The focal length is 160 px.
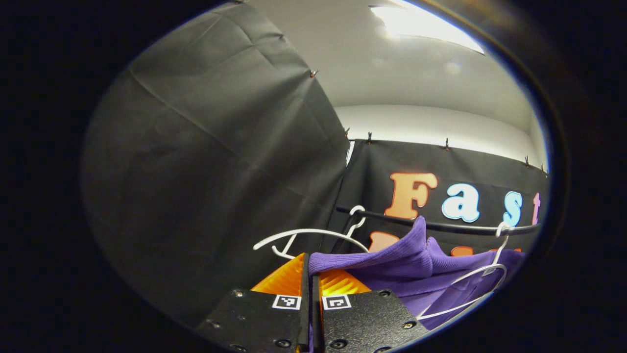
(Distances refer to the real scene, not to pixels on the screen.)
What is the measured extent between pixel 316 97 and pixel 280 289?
0.887 metres

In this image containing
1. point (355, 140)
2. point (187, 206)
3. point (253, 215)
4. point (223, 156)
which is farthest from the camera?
point (355, 140)

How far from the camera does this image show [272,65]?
45.0 cm

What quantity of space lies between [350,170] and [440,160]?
617 millimetres

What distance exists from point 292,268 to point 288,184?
0.551m

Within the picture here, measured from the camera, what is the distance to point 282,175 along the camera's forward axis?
2.000 ft

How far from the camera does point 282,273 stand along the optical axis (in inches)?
3.63

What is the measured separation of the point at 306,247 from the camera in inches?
31.09

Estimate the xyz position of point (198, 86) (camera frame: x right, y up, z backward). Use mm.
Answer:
(-311, 289, -263)

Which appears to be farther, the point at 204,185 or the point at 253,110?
the point at 253,110

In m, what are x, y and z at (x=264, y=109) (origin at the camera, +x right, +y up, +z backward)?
(-0.170, 0.280, -0.481)

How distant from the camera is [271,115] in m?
0.512

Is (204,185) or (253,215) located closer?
(204,185)

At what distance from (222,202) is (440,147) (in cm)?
117.1

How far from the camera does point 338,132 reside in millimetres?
1009

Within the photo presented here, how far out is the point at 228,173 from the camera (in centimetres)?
41.7

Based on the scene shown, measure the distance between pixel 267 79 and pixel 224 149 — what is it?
1.132ft

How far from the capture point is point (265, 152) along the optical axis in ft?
1.715

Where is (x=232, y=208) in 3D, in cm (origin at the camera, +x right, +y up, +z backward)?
(-25.2, -10.4, -43.9)

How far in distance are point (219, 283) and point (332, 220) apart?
768mm

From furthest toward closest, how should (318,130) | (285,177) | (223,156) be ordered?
(318,130) > (285,177) > (223,156)

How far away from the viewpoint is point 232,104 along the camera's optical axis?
37.8 cm

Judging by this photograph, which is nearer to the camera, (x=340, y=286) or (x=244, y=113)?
(x=340, y=286)
